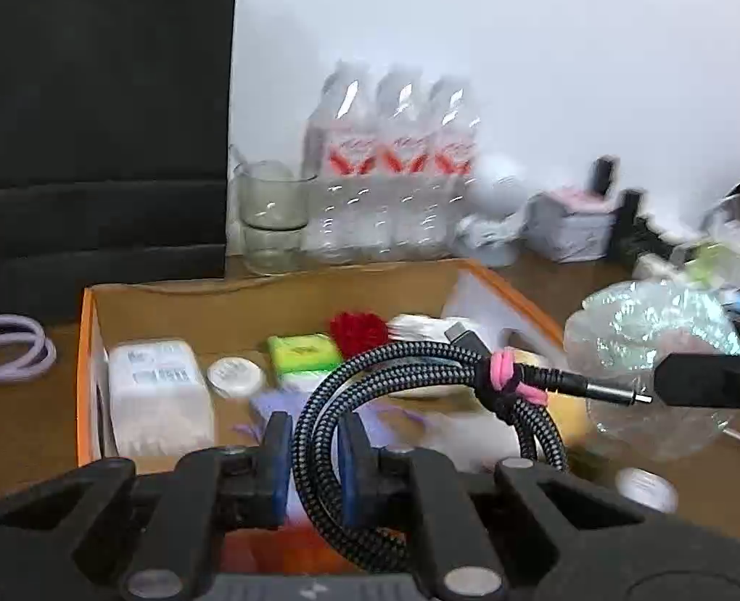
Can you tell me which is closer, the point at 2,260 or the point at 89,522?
the point at 89,522

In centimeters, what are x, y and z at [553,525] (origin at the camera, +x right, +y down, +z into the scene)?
(2.8, 3.3, 7.2)

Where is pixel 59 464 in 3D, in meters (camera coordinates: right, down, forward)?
(-0.198, 0.108, 0.298)

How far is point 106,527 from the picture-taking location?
0.071 meters

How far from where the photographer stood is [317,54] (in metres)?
0.534

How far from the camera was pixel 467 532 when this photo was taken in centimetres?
7.3

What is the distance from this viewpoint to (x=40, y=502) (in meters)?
0.072

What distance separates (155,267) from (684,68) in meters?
0.856

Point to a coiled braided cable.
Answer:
(377, 423)

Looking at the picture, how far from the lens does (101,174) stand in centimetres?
40.1

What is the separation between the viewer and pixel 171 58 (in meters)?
0.382

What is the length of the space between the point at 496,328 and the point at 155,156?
322mm

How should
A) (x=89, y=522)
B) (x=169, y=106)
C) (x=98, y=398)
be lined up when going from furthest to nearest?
(x=169, y=106) → (x=98, y=398) → (x=89, y=522)

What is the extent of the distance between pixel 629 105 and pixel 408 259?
0.442 m

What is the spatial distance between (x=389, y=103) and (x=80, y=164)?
33.1 centimetres

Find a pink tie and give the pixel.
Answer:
(511, 380)

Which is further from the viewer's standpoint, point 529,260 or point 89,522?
point 529,260

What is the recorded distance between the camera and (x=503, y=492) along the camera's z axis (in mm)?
90

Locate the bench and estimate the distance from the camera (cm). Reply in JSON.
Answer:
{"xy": [29, 423], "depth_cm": 32.1}

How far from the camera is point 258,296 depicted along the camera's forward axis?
0.421 metres

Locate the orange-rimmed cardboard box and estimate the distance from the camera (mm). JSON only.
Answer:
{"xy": [87, 380], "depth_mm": 278}
